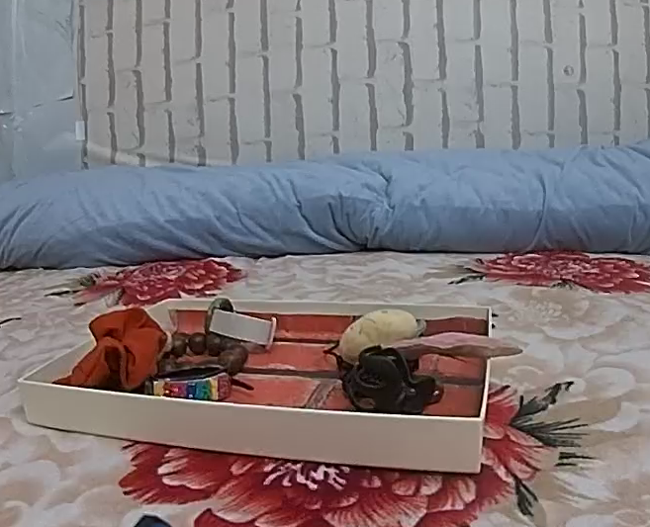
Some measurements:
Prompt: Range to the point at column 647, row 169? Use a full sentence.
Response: As far as I can tell, the point at column 647, row 169 is 91.4 cm from the camera.

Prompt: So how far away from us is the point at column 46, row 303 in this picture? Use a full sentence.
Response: Measured from the camera, the point at column 46, row 303 is 80.7 cm away.

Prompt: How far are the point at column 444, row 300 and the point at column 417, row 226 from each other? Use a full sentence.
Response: Measured point to point, the point at column 444, row 300 and the point at column 417, row 226 are 30.2 cm apart.

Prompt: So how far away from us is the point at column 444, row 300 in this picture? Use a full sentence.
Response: From the viewpoint of this photo, the point at column 444, row 300 is 66.0 cm away.

